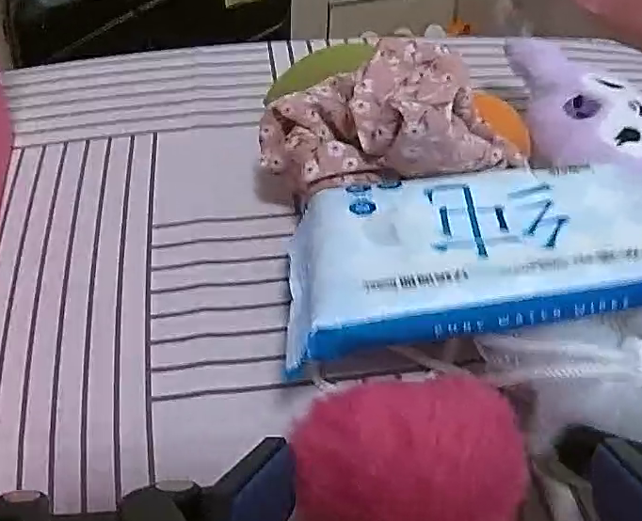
What margin of depth does the striped desk at (103, 272) have over the fluffy round magenta pompom at (409, 503)? Roughly is fine.

About 0.11m

What margin of depth does the surface at (248, 51) have over the surface at (508, 326)? Roughly is fine.

About 0.18m

What margin of depth does the surface at (30, 332) have over the surface at (324, 272)? Roughly is fine.

About 0.04m

What margin of depth does the surface at (580, 68) have over the surface at (164, 400)? Roughly is fine.

About 0.07m

the surface at (510, 230) further than 0.3m from cam
True or false?

False

dist the striped desk at (103, 272) to the fluffy round magenta pompom at (409, 503)? Roughly is fine.

About 0.15m

